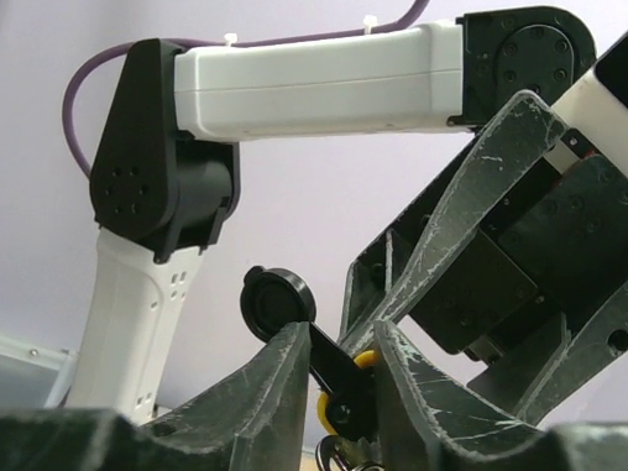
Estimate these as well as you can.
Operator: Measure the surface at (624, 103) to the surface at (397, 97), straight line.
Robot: approximately 12.6 cm
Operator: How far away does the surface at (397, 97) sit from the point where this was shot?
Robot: approximately 29.0 cm
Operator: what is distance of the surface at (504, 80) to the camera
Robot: approximately 25.8 cm
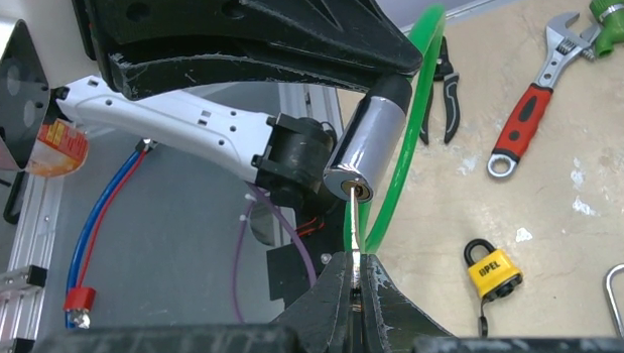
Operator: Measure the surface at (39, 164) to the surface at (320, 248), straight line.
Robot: approximately 51.0 cm
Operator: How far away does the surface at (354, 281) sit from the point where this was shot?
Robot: approximately 11.1 cm
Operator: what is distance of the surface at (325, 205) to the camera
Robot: approximately 54.1 cm
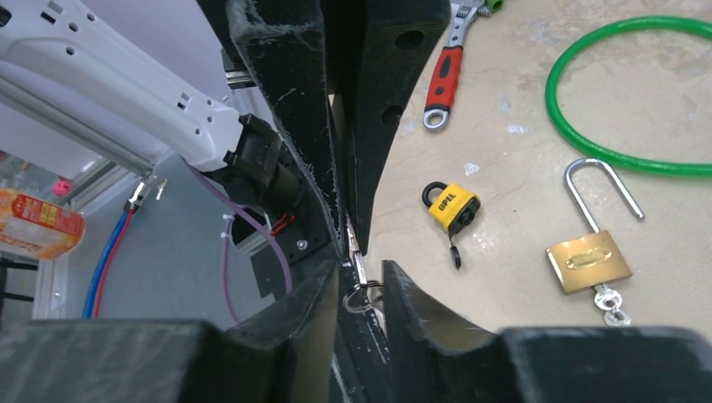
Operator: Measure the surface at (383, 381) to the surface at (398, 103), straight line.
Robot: approximately 32.9 cm
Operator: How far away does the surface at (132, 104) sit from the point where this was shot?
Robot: approximately 31.2 cm
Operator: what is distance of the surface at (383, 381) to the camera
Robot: approximately 37.0 cm
